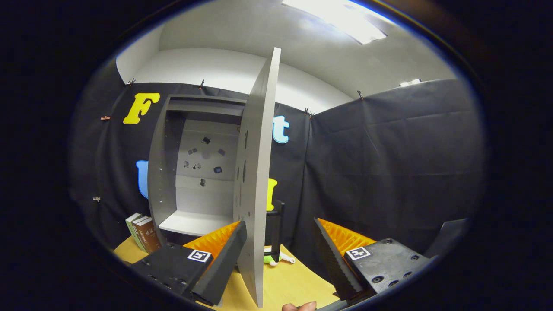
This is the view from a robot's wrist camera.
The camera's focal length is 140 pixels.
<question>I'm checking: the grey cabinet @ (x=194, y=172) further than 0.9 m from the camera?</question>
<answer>No</answer>
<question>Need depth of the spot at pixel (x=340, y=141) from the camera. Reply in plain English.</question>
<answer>I'd estimate 0.926 m.</answer>
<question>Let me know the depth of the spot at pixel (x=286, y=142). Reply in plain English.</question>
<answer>Roughly 1.143 m from the viewpoint.</answer>
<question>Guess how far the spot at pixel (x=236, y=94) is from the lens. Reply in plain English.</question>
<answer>Around 0.977 m.</answer>
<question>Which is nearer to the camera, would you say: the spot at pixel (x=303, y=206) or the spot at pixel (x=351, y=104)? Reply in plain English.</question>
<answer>Should be the spot at pixel (x=351, y=104).</answer>
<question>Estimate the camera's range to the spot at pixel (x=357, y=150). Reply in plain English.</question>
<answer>It's 0.780 m away.</answer>
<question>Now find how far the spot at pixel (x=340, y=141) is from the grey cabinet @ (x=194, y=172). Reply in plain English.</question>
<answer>Around 0.953 m.</answer>
